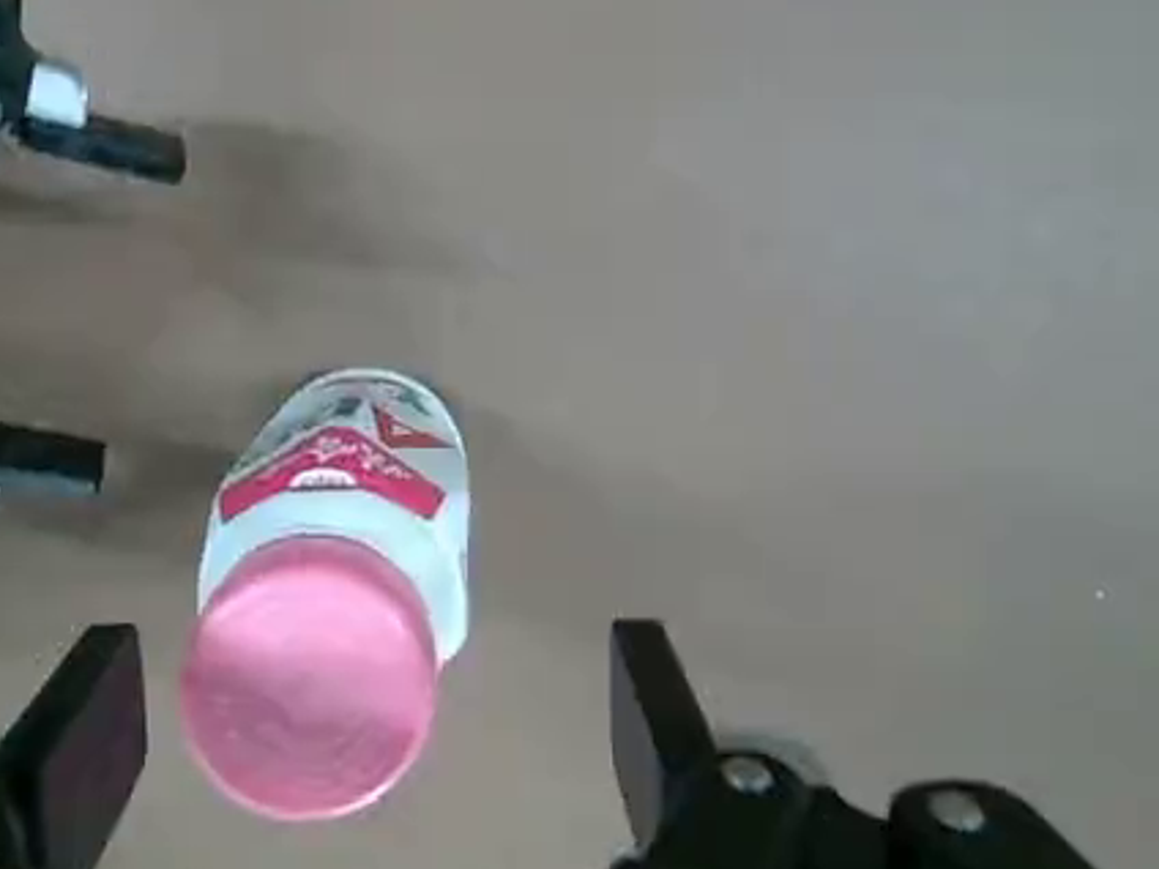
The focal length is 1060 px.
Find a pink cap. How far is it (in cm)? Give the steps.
Location: (312, 654)
Opposite edges: (308, 536), (308, 818)
Size in the image = 818 − 536 = 282 px
Actual size ≈ 3.8 cm
Distance from the camera = focal length × actual size ÷ size in the image = 1060 × 3.8 ÷ 282 = 14.3 cm
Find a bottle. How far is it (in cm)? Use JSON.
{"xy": [332, 602], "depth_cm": 14.9}
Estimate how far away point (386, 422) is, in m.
0.250
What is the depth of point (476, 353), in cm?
36.1
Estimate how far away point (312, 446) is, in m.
0.206
